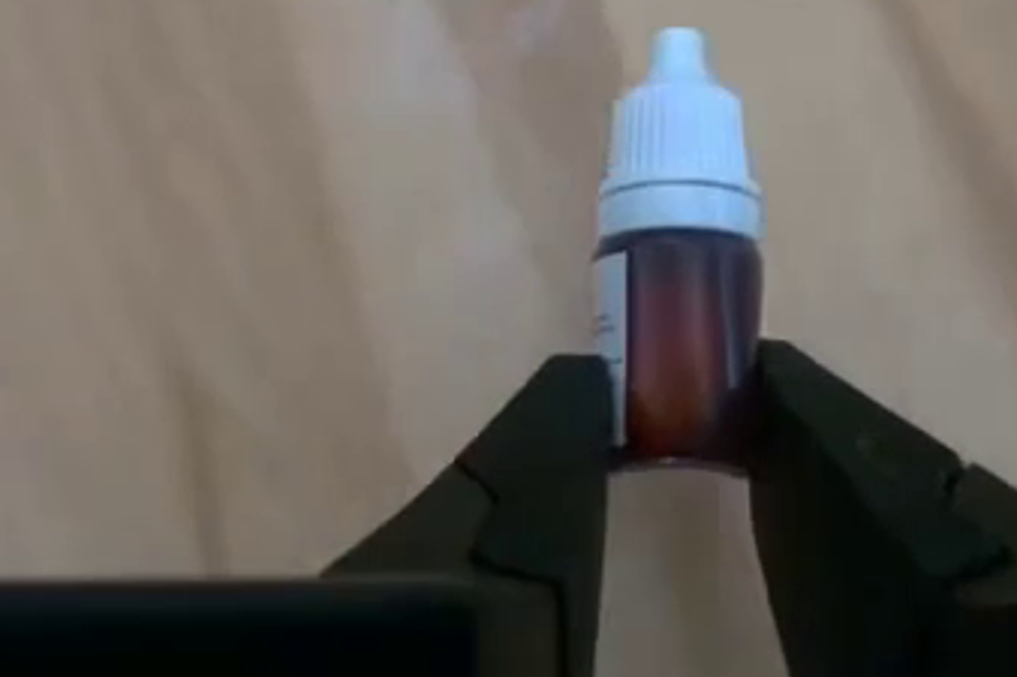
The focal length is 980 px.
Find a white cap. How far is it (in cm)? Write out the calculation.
Location: (678, 182)
Endpoints: (613, 134), (742, 131)
Size in the image = √((742 - 613)² + (134 - 131)²) = 129 px
Physical size ≈ 1.4 cm
Distance = focal length × physical size / size in the image = 980 × 1.4 / 129 = 10.6 cm
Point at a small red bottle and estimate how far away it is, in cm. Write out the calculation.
Location: (678, 257)
Endpoints: (597, 248), (756, 248)
Size in the image = 756 - 597 = 159 px
Physical size ≈ 1.6 cm
Distance = focal length × physical size / size in the image = 980 × 1.6 / 159 = 9.9 cm
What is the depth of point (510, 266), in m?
0.131
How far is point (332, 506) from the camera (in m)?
0.117
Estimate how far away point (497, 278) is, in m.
0.130
